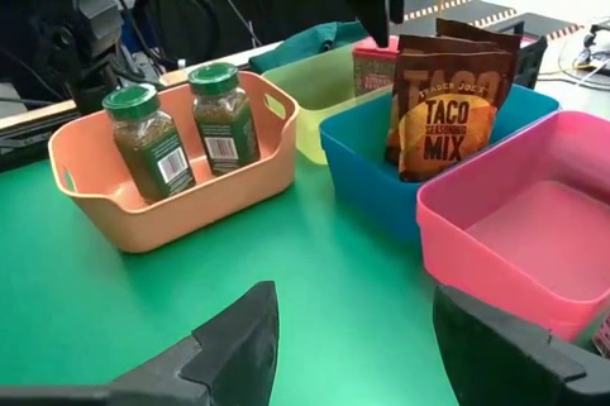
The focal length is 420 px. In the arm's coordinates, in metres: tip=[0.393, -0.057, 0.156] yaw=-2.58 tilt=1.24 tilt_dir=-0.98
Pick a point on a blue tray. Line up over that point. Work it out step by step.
Blue tray: at (379, 190)
Going straight down, the gripper lands: below the picture
Error right in the picture ≈ 0.023 m
Error up in the picture ≈ 0.198 m
Picture right, in the arm's axes = (cos(yaw), sin(yaw)) = (cos(-2.58), sin(-2.58)) = (-0.846, -0.533)
Picture up, in the arm's axes = (-sin(yaw), cos(yaw)) = (0.533, -0.846)
Move = error right × picture right + error up × picture up = 0.023 × (-0.846, -0.533) + 0.198 × (0.533, -0.846) = (0.086, -0.180) m
Target = tip + move = (0.393, -0.057) + (0.086, -0.180) = (0.479, -0.237) m
Distance to move = √(0.086² + (-0.180)²) = 0.199 m
Lined up before the move (within 0.02 m)? 0.199 ≥ 0.02, so no
